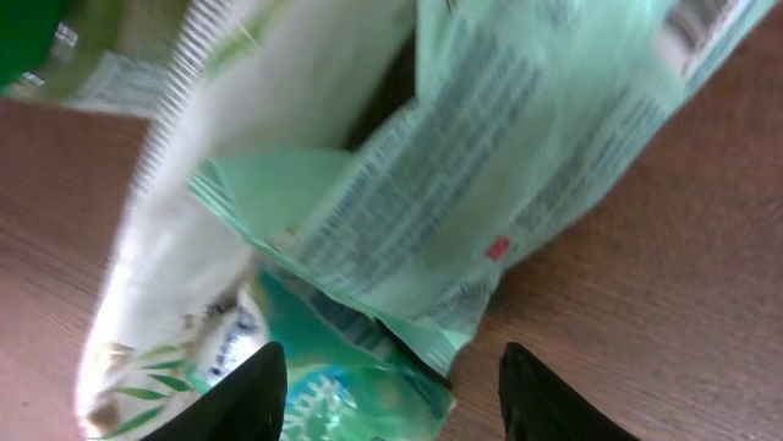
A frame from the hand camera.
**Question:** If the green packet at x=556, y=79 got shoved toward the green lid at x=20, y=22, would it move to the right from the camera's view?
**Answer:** No

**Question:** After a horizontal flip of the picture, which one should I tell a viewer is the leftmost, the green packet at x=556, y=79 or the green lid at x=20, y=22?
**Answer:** The green packet

